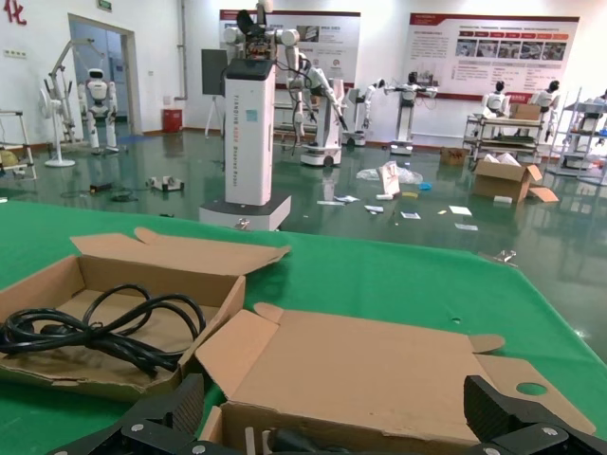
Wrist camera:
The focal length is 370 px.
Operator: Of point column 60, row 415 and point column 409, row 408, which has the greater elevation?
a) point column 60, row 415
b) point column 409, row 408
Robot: b) point column 409, row 408
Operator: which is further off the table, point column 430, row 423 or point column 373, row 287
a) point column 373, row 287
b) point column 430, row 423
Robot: b) point column 430, row 423
